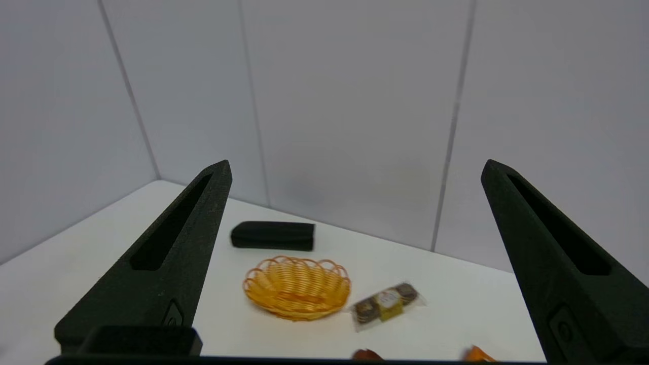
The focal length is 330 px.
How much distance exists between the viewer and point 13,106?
0.65 m

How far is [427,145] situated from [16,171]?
2.717ft

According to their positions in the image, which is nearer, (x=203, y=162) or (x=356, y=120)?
(x=356, y=120)

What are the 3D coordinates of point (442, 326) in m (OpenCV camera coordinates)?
(0.184, 0.227, 0.523)

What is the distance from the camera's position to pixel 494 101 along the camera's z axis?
19.09 inches

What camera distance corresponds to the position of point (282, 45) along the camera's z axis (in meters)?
0.59

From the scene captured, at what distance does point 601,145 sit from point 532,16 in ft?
0.67

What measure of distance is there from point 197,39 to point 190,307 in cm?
70.4

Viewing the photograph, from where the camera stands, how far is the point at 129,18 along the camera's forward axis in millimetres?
718

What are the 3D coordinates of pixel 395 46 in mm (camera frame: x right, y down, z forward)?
(106, -212, 506)

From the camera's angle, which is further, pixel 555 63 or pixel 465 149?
pixel 465 149

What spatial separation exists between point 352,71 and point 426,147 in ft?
0.59

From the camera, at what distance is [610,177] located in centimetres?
46.8

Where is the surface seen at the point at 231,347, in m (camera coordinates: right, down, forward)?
(-0.148, 0.253, 0.508)

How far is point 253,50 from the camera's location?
61.9cm

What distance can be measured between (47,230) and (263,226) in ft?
1.70

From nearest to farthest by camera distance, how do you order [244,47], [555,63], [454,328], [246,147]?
[555,63]
[454,328]
[244,47]
[246,147]

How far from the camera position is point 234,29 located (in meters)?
0.61

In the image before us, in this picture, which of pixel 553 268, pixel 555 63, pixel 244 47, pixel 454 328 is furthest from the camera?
pixel 244 47

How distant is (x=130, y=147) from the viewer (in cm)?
88.8

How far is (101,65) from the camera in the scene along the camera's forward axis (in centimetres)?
77.3

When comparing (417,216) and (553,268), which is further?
(417,216)
